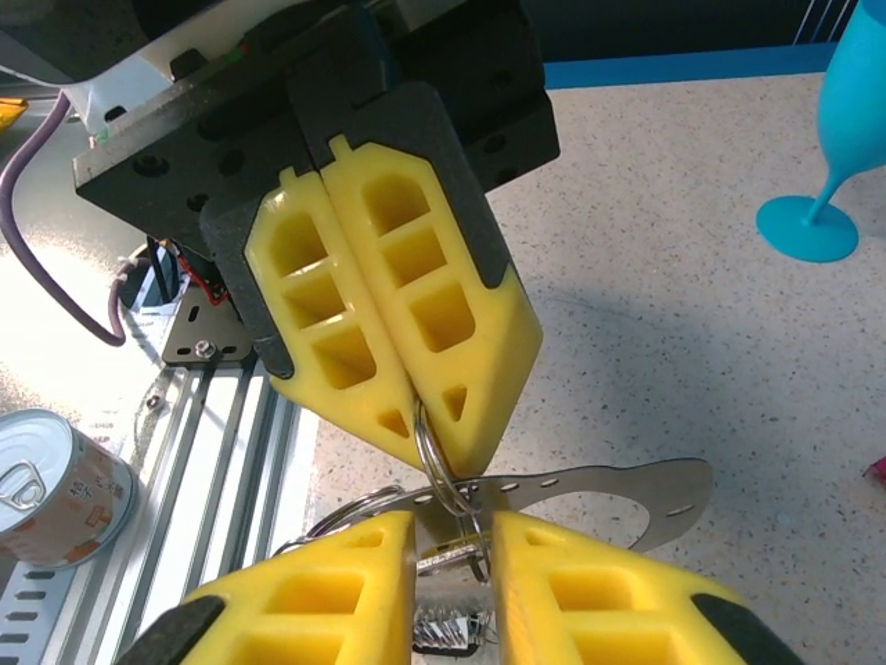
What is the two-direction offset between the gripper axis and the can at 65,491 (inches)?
left by 8.1 inches, then down by 5.0 inches
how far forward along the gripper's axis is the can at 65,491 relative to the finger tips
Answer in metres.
~0.151 metres
